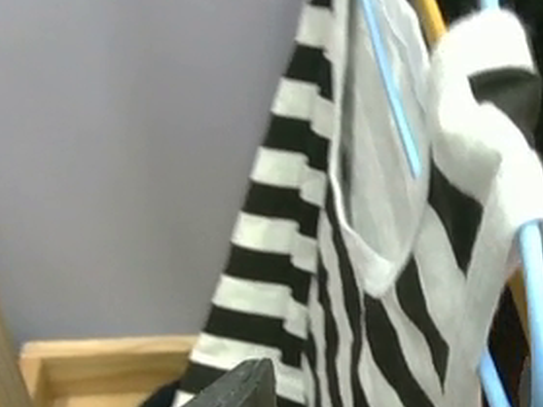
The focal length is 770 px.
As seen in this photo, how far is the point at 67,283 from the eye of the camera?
648 mm

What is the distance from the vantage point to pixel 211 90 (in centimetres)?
54.9

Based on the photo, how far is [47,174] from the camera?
58.6 cm

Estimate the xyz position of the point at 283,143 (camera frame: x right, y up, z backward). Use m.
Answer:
(0.007, 0.032, -0.418)

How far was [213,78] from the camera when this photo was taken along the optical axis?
54.4cm

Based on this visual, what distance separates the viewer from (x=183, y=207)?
60.6 cm

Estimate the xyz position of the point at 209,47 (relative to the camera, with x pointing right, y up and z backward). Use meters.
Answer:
(-0.039, 0.102, -0.531)

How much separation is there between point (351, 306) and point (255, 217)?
0.501ft

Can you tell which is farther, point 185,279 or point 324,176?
point 185,279

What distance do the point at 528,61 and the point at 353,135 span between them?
164mm

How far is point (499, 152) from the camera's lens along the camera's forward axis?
0.415 feet

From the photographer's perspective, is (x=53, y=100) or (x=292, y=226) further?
(x=53, y=100)

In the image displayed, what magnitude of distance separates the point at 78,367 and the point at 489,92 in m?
0.505

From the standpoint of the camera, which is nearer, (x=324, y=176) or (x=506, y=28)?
(x=506, y=28)

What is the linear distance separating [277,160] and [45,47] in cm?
19.6

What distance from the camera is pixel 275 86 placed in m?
0.550

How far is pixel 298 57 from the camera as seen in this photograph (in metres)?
0.403

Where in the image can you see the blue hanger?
[540,326]
